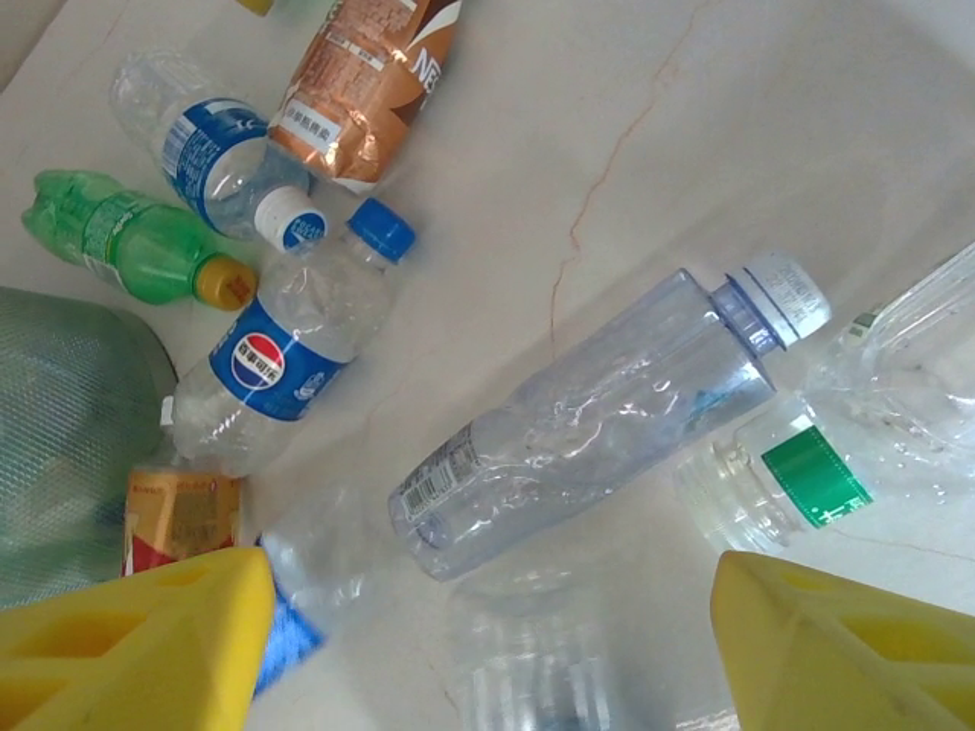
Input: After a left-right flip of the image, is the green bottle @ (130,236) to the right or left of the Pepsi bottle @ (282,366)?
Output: right
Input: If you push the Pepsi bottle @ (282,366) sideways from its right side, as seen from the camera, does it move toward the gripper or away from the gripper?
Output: away from the gripper
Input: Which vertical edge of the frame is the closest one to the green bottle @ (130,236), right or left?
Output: left
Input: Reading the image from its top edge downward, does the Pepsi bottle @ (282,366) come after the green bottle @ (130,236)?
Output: yes
